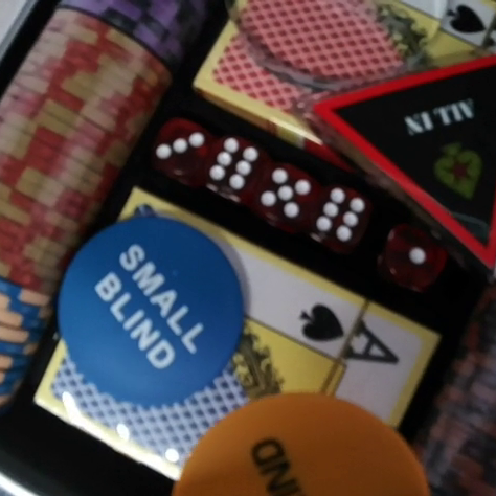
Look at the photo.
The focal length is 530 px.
From this photo, how wide is the blue disc at (150, 309) in millimeters? Format: JSON
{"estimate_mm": 48}
Let me know the depth of the blue disc at (150, 309). In millimeters, please. Format: JSON
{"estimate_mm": 131}
